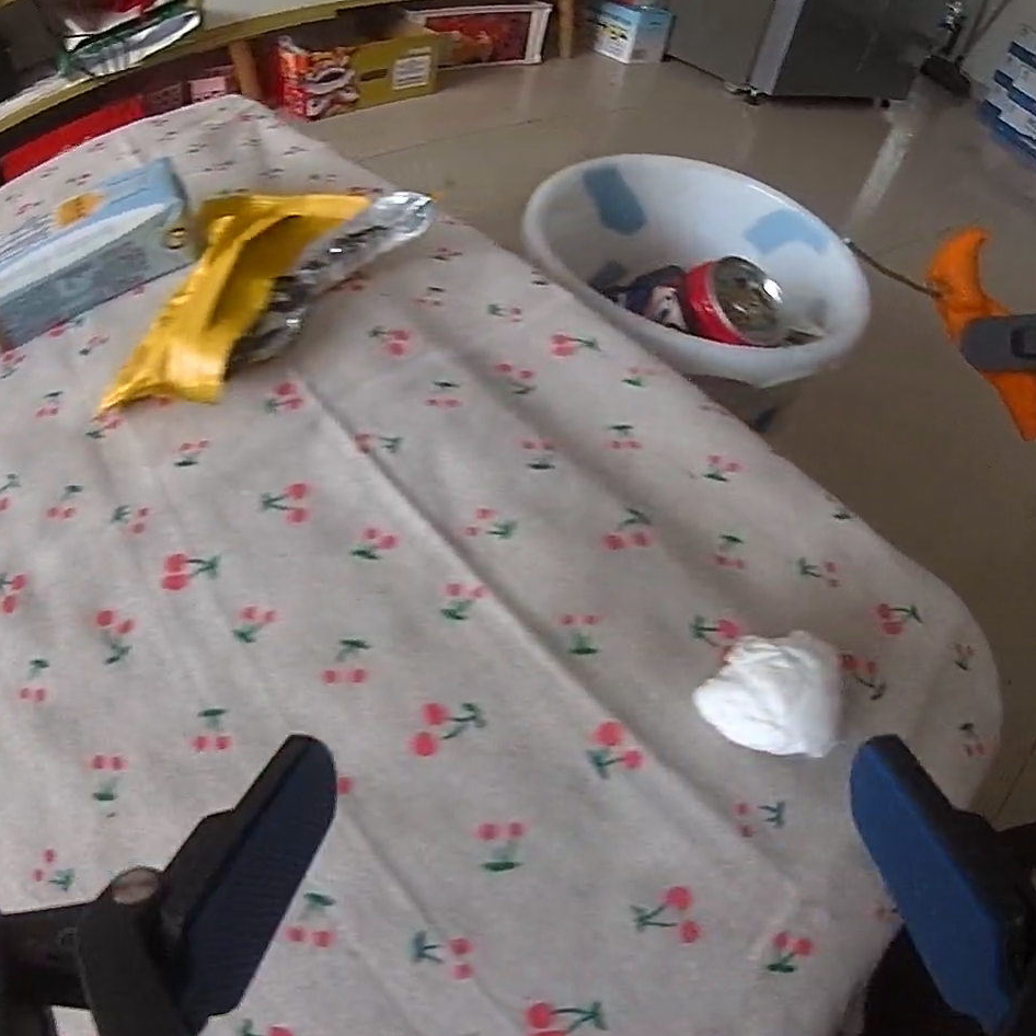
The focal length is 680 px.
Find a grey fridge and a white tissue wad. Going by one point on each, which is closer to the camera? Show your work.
Grey fridge: pixel (822, 12), depth: about 110.0 cm
White tissue wad: pixel (773, 700), depth: about 15.3 cm
Compare the depths: 15.3 < 110.0
Closer to the camera: white tissue wad
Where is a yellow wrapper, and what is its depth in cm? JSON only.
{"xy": [256, 234], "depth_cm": 20.9}
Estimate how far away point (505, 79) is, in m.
1.14
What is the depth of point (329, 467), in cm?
19.0
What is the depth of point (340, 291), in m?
0.23
